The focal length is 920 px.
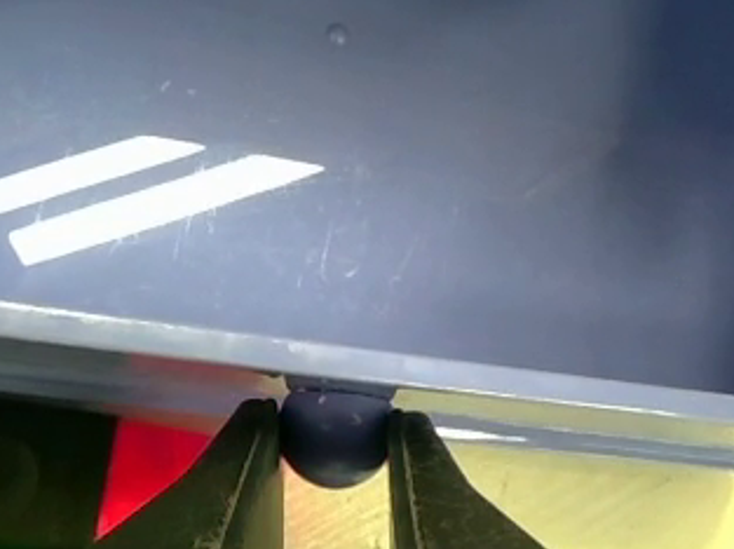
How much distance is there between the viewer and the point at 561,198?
211 mm

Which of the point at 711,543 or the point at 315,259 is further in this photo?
the point at 711,543

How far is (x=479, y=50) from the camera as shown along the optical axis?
0.213m

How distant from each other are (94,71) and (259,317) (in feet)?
0.194

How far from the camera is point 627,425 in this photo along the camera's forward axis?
138 millimetres

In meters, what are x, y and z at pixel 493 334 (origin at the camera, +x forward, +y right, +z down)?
(0.201, 0.028, 0.013)

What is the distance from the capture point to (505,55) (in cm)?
21.4

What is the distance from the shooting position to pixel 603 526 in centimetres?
20.6

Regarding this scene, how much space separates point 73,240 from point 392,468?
93mm

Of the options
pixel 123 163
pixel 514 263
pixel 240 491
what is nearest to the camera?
pixel 240 491

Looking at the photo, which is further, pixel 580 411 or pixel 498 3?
pixel 498 3

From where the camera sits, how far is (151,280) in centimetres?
18.2

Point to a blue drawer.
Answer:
(329, 57)

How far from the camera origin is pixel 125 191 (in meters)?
0.184

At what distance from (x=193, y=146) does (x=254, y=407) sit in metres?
0.077

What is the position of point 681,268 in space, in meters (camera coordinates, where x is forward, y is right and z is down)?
(0.216, 0.074, -0.001)

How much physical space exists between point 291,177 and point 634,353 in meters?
0.088

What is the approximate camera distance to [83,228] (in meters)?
0.180
